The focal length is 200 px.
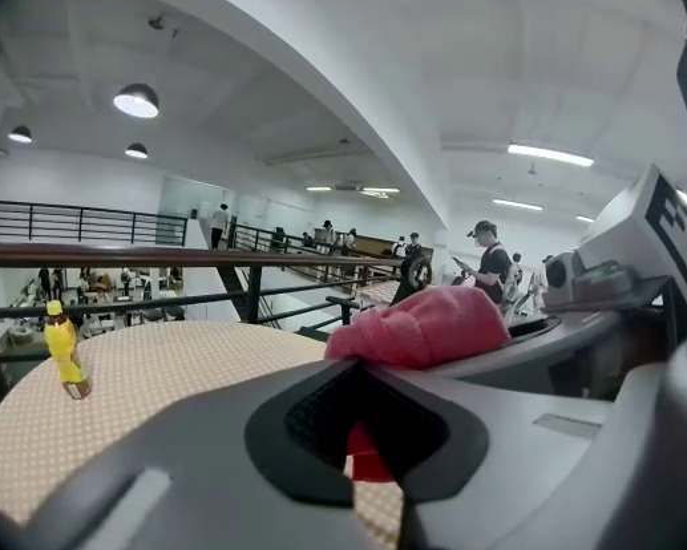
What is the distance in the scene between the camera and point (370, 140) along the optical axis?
179.3cm

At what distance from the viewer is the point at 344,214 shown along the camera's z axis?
23.689 feet

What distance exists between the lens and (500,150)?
118.67 inches

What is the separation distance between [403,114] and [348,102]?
130.1cm

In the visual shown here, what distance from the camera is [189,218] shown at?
5.675m

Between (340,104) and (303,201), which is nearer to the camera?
(340,104)

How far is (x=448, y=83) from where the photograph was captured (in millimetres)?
2071

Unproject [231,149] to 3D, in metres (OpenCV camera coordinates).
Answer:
(-3.650, -3.957, 5.315)

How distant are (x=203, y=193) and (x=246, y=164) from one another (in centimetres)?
177.1

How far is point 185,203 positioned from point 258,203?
2494 mm

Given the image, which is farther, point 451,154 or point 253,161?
point 253,161

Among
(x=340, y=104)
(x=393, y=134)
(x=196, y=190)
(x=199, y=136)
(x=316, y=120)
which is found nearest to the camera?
(x=340, y=104)

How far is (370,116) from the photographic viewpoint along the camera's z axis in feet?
4.885

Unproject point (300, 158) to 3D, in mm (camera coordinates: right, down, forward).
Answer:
(-1377, -3628, 5652)

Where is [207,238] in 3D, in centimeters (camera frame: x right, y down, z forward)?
(-489.7, -124.7, 645.0)

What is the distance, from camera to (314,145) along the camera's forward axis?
16.769ft

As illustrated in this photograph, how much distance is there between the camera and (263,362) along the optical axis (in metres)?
0.581

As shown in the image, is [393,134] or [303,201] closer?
[393,134]

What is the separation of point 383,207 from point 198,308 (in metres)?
6.386

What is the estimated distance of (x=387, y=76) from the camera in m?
1.584

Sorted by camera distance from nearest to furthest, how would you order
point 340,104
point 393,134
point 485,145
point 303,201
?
point 340,104, point 393,134, point 485,145, point 303,201

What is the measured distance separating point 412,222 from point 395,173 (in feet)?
14.172

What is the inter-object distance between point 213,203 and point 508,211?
10.089 metres
